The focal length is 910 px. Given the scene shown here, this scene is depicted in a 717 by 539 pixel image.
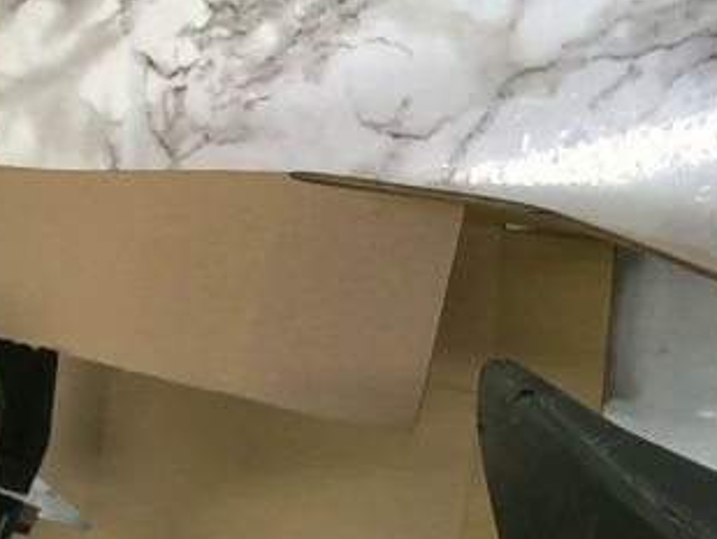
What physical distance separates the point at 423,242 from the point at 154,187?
72 millimetres

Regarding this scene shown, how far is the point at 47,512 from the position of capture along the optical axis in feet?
1.28

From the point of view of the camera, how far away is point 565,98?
25.1 cm

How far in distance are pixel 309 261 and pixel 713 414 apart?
0.371 feet

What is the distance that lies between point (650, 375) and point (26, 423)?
0.698 feet

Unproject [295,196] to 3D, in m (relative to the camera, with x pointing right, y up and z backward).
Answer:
(-0.013, 0.015, -0.190)

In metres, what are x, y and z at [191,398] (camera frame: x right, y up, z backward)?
(-0.063, -0.048, -0.338)

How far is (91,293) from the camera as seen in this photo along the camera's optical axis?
0.751 feet

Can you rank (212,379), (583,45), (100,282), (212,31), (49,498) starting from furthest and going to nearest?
(49,498) → (212,31) → (583,45) → (100,282) → (212,379)

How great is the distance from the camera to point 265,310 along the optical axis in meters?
0.19

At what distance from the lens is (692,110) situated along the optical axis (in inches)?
9.11

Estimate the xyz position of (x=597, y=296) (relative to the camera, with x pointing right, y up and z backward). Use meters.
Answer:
(0.061, -0.007, -0.243)

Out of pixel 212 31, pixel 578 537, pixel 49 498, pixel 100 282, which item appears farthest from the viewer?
pixel 49 498

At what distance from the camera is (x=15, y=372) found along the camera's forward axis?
31.9 centimetres

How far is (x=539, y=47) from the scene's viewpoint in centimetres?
25.4

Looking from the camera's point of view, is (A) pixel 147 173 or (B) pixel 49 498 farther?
(B) pixel 49 498

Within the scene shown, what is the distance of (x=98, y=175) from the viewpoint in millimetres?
226

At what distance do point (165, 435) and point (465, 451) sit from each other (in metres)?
0.13

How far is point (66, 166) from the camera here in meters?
0.39

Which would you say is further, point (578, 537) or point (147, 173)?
point (147, 173)

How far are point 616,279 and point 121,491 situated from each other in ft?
0.72

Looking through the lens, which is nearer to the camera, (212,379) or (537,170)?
(212,379)

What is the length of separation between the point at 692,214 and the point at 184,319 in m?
0.13
